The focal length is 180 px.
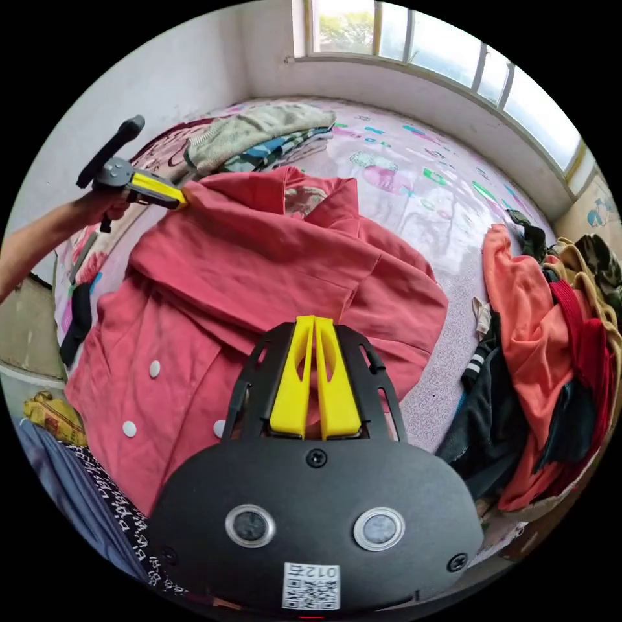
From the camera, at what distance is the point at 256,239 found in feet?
0.96

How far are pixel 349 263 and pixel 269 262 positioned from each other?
0.434ft

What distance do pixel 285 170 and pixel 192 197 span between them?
0.665ft

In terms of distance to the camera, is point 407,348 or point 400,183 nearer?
point 407,348

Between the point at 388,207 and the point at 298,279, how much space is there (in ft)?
1.12

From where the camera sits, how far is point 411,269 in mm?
264

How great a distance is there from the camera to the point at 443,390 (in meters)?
0.27

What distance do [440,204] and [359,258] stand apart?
46.3 cm

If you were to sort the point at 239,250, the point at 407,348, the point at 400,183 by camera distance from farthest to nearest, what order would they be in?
the point at 400,183 > the point at 239,250 > the point at 407,348

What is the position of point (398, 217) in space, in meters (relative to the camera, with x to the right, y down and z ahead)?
(0.226, -0.252, 0.393)

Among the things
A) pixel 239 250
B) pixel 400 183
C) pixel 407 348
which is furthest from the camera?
pixel 400 183

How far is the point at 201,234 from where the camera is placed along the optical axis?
0.31m

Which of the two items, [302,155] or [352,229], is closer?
[352,229]

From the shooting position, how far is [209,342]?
0.26 m

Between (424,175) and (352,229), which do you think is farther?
(424,175)

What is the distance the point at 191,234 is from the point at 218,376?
29.3cm

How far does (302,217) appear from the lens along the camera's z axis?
33.1cm

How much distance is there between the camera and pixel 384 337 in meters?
0.24

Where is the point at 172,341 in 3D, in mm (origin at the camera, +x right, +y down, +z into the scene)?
(-239, 44, 261)

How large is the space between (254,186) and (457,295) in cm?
49.0

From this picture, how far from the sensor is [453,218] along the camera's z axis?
1.345 feet

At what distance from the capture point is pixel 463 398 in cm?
26.1

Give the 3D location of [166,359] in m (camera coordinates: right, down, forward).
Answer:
(-0.248, 0.075, 0.252)
